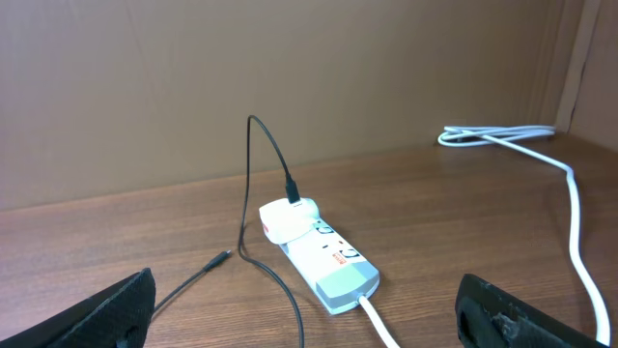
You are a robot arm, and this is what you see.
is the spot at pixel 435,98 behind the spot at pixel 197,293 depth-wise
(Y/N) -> Y
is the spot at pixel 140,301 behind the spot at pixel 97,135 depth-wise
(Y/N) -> N
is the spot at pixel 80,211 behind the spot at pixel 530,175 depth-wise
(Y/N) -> Y
